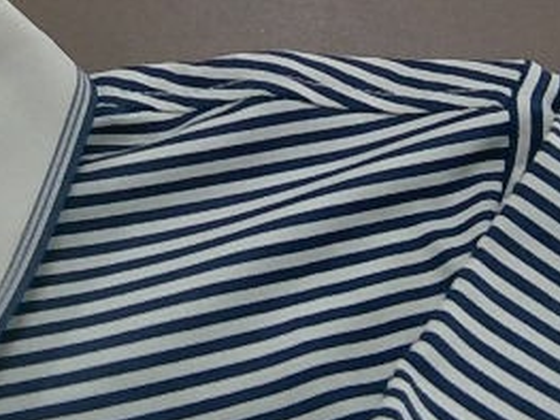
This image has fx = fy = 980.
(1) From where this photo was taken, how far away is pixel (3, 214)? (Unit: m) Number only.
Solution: 0.231
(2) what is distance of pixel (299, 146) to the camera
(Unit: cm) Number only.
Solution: 25.4
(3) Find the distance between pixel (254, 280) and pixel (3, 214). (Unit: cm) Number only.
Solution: 6.1
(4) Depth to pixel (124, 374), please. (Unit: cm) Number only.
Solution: 22.5
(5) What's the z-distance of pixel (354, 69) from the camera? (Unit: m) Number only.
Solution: 0.261
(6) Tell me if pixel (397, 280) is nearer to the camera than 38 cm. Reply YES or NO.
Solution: YES
